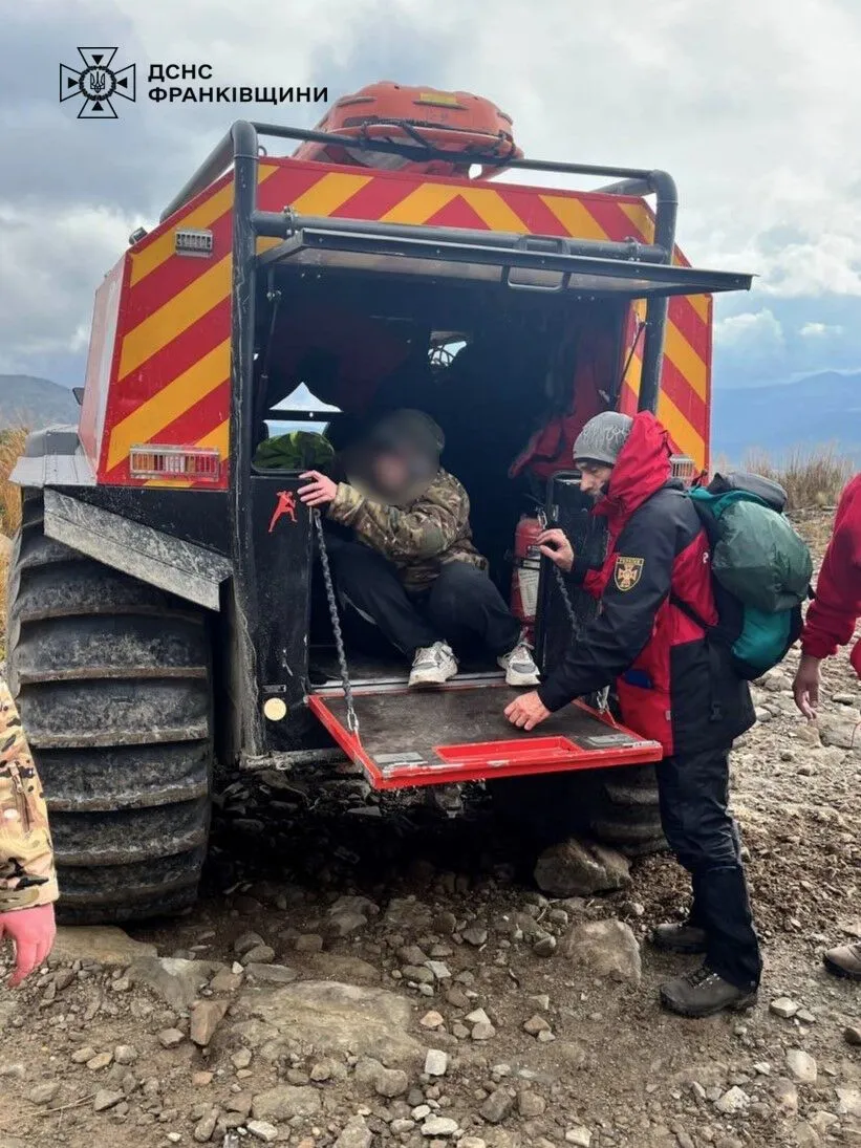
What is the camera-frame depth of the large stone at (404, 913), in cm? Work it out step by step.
Edge pixels: (384, 913), (431, 913)
True size parallel to the image plane ≈ 15.9 cm
Apparent size = 431 − 384 = 47 px
Focal length ≈ 1030 px
Distance from the camera = focal length × true size / apparent size = 1030 × 15.9 / 47 = 348.4 cm
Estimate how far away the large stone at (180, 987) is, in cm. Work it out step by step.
Edge pixels: (127, 970), (220, 969)
True size parallel to the image plane ≈ 26.6 cm
Apparent size = √((220 − 127)² + (970 − 969)²) = 93 px
Distance from the camera = focal length × true size / apparent size = 1030 × 26.6 / 93 = 294.6 cm
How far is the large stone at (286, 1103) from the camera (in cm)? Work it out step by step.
Edge pixels: (252, 1102), (321, 1102)
True size parallel to the image plane ≈ 16.7 cm
Apparent size = 321 − 252 = 69 px
Distance from the camera = focal length × true size / apparent size = 1030 × 16.7 / 69 = 249.3 cm
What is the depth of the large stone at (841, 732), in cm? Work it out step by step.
Edge pixels: (815, 724), (860, 724)
True size parallel to the image plane ≈ 23.7 cm
Apparent size = 860 − 815 = 45 px
Distance from the camera = focal length × true size / apparent size = 1030 × 23.7 / 45 = 542.5 cm
